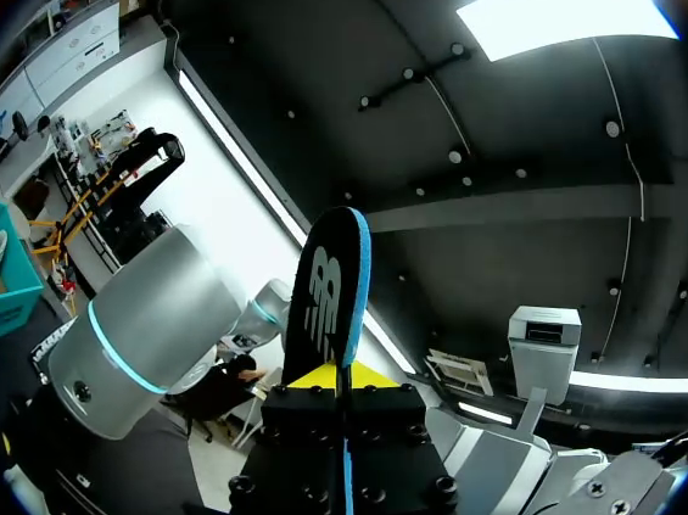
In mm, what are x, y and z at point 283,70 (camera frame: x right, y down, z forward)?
(-760, -2336, 2517)

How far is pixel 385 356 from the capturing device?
4241mm

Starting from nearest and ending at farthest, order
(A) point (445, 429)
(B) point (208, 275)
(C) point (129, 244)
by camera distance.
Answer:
1. (B) point (208, 275)
2. (A) point (445, 429)
3. (C) point (129, 244)

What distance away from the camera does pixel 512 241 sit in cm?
214.0

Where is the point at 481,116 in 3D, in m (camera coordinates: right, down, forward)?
(1.090, -1.131, 1.611)

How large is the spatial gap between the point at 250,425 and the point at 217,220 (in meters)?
2.647

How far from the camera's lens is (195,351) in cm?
15.9

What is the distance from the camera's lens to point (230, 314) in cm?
18.0

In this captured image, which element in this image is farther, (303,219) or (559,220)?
(303,219)

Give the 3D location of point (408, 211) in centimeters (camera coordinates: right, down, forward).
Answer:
(62.8, -45.2, 243.0)

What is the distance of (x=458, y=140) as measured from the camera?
1.898m

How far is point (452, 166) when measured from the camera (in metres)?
2.107

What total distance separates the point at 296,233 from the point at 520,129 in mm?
2677

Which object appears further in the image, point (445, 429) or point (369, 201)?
point (369, 201)

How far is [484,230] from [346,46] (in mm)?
2298

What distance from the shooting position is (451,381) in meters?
3.648

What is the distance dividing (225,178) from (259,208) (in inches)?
23.74

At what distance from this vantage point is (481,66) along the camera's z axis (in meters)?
1.316

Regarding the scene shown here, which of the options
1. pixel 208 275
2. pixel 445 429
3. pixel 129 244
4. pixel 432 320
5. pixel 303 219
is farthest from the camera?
pixel 432 320

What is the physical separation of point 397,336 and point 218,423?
2.985 metres

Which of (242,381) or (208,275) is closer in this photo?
(208,275)

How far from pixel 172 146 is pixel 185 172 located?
3.004 ft

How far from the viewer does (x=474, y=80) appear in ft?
4.746
